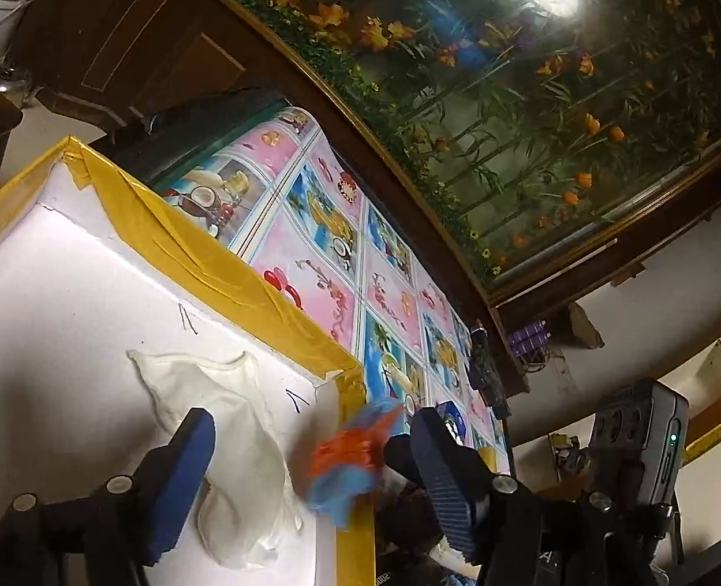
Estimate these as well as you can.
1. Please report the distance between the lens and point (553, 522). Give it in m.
I'd say 0.064 metres.
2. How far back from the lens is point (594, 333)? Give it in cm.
Depth: 171.5 centimetres.
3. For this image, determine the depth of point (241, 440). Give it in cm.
Close to 14.1 centimetres.
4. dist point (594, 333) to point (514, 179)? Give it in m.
1.017 metres
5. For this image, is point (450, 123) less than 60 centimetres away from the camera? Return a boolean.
False
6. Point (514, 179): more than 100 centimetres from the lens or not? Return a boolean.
True
